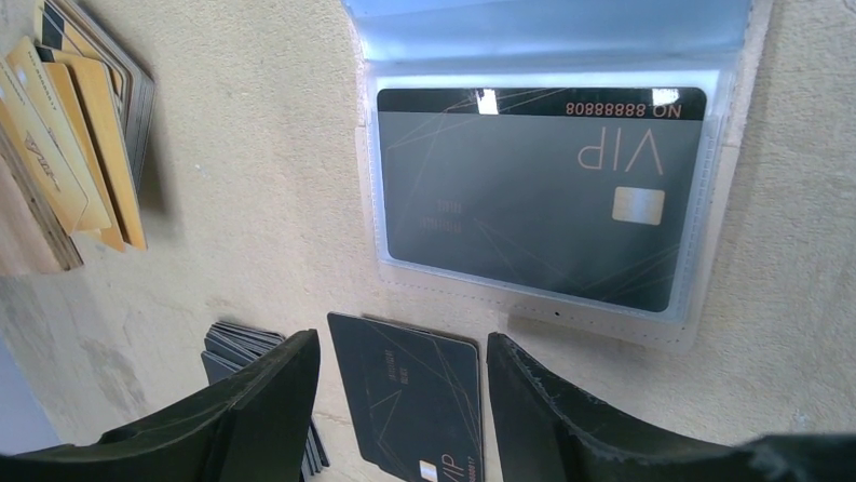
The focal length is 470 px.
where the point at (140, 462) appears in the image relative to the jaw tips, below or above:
below
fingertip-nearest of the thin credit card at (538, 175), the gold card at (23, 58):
thin credit card
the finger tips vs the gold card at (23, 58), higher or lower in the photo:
lower
